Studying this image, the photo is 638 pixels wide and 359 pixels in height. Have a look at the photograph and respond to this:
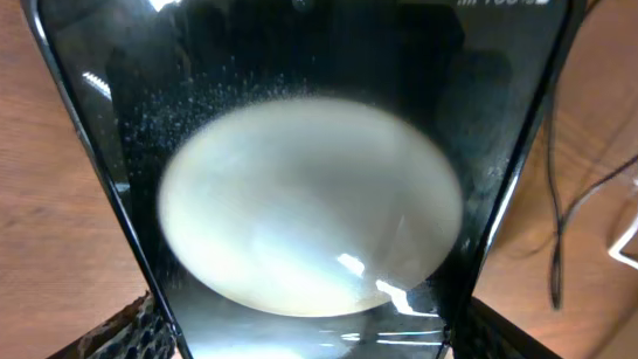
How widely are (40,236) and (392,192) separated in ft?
0.564

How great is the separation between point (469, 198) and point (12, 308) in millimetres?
212

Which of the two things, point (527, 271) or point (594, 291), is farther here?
point (594, 291)

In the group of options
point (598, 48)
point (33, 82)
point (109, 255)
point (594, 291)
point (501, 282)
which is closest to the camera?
point (33, 82)

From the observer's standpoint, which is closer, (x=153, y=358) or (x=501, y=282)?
(x=153, y=358)

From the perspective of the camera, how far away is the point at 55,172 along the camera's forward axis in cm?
16.0

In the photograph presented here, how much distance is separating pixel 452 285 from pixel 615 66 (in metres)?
0.327

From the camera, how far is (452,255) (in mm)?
79

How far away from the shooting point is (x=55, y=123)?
152 millimetres

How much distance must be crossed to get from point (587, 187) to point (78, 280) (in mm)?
438

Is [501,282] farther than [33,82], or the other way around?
[501,282]

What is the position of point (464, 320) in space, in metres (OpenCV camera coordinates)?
(0.035, 0.034, 0.090)

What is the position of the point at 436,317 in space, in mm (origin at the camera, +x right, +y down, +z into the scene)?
(28, 33, 90)

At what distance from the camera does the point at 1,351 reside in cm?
18.6

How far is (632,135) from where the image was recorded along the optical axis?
1.222ft

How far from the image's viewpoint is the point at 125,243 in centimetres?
19.0

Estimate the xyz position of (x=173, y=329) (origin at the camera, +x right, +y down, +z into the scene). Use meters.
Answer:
(-0.035, 0.036, 0.090)

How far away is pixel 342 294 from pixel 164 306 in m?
0.041

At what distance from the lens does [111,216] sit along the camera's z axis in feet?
0.590

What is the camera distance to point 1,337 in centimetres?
18.3

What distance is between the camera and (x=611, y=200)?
422 millimetres

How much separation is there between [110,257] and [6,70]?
9.5cm

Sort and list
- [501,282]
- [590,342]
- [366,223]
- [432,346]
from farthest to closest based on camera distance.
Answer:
[590,342] → [501,282] → [432,346] → [366,223]
